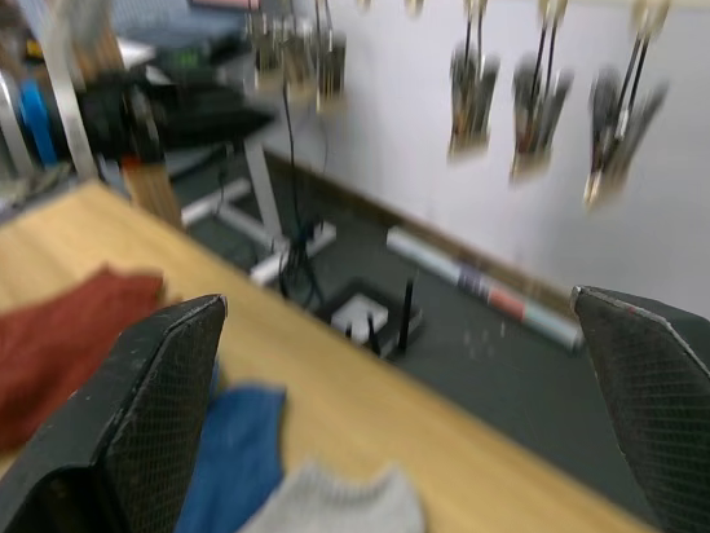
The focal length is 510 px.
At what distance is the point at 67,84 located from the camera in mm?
282

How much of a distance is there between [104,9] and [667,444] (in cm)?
31.0

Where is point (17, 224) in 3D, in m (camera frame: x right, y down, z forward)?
(-0.407, -0.051, 0.601)

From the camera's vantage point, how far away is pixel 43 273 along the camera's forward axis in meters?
0.519

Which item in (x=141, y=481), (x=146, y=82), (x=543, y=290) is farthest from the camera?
(x=543, y=290)

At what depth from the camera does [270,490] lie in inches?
12.54

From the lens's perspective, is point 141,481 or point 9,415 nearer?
point 141,481

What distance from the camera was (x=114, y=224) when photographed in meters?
0.584

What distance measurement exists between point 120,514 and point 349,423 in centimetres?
31.1

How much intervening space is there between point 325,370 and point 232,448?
0.298ft

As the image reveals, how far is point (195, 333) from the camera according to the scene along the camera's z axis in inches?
3.46

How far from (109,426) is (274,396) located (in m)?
0.320

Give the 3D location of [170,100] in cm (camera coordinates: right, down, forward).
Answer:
(-11.4, -10.2, 30.5)

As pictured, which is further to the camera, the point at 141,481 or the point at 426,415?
the point at 426,415

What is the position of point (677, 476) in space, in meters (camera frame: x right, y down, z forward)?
(0.047, 0.030, 0.073)

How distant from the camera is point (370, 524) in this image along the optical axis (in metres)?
0.295

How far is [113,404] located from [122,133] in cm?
28.0

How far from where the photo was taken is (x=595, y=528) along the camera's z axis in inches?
11.14

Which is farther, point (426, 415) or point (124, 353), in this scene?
point (426, 415)

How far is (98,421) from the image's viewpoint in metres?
0.063

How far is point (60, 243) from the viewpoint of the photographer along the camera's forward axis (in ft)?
1.830

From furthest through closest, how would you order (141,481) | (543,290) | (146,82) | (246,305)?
(543,290) → (246,305) → (146,82) → (141,481)

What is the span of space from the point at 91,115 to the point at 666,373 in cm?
31.7
